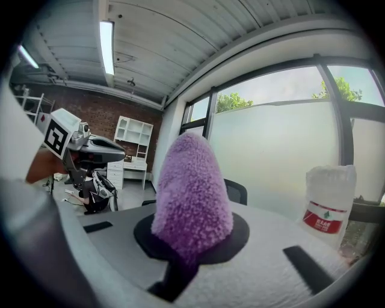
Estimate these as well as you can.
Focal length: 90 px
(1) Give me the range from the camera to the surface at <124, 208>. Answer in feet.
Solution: 4.2
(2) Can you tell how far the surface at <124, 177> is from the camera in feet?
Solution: 8.0
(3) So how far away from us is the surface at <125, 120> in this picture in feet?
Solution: 7.1
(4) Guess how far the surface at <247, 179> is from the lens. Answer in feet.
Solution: 3.0
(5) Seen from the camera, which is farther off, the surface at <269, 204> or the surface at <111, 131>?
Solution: surface at <111, 131>
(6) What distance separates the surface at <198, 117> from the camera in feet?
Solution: 6.5
